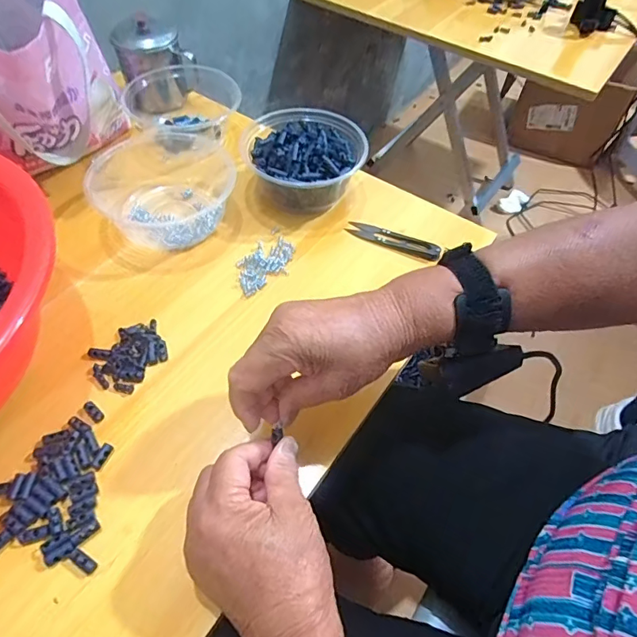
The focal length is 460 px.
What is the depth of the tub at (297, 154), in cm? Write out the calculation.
Opposite edges: (242, 153), (368, 153)
Physical size: about 14.0 cm
Size in the image = 368 - 242 = 126 px
Distance = focal length * physical size / size in the image = 460 * 14.0 / 126 = 51.1 cm
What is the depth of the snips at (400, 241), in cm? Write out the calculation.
Opposite edges: (348, 226), (440, 255)
Physical size: about 10.2 cm
Size in the image = sqrt((440 - 348)^2 + (255 - 226)^2) = 96 px
Distance = focal length * physical size / size in the image = 460 * 10.2 / 96 = 48.9 cm
